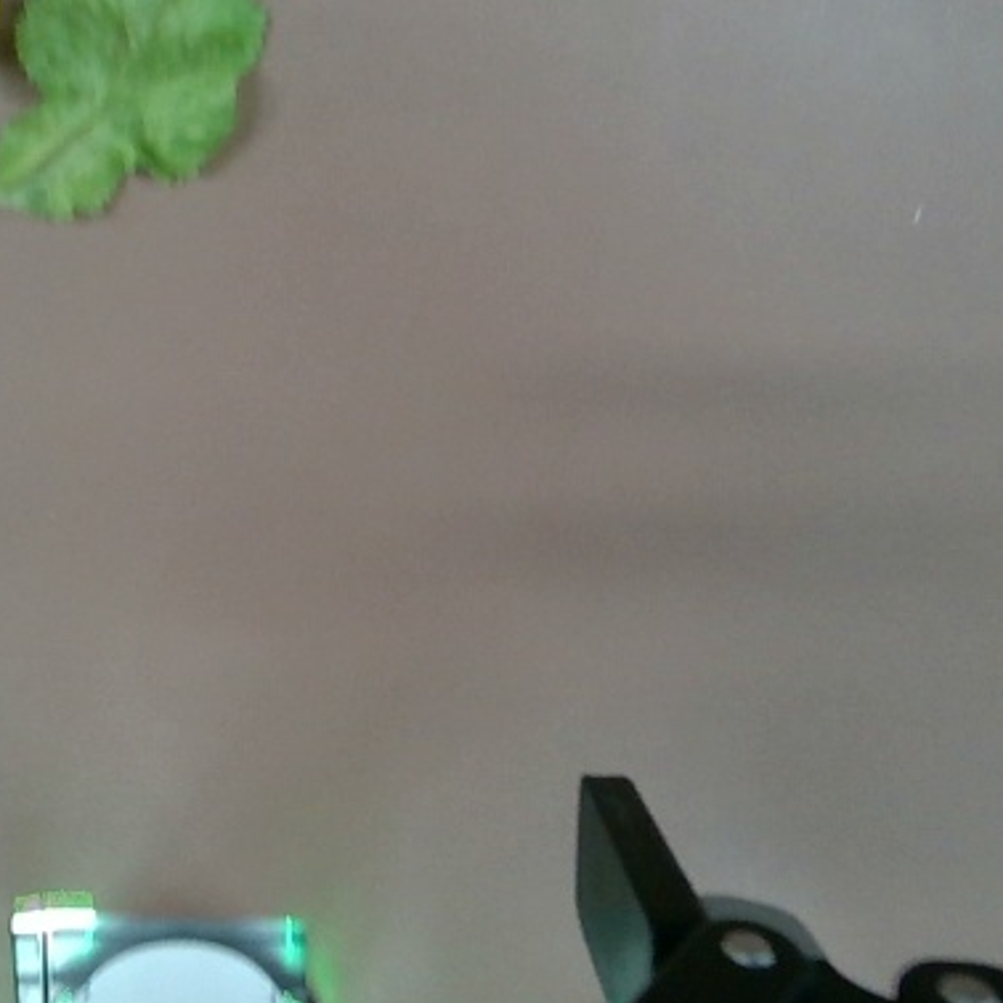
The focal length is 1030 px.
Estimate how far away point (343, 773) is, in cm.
64.8
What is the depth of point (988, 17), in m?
0.524
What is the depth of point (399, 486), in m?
0.590
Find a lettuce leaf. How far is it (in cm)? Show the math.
Location: (139, 35)
Endpoints: (17, 47), (234, 107)
Span in the image = √((234 − 17)² + (107 − 47)²) = 225 px
True span ≈ 10.8 cm
Depth = focal length × true span ÷ span in the image = 1030 × 10.8 ÷ 225 = 49.4 cm
